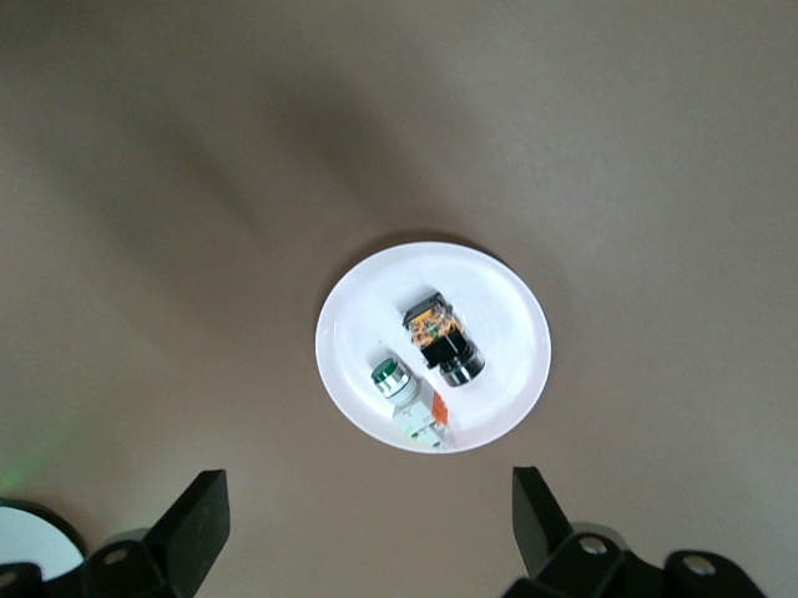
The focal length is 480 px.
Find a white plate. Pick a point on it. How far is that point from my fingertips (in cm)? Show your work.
Where the fingertips would meet: pixel (370, 476), depth ≈ 16.4 cm
White plate: pixel (358, 330), depth ≈ 39.3 cm
Forward = object depth − fingertip depth = 39.3 − 16.4 = 22.9 cm
Right of the fingertips ≈ -2.4 cm
Down from the fingertips ≈ -3.5 cm
Straight-line distance = √(forward² + right² + down²) = √(22.9² + (-2.4)² + (-3.5)²) = 23.3 cm
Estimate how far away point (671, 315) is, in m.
0.364
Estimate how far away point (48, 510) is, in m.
0.514
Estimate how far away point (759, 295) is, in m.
0.352
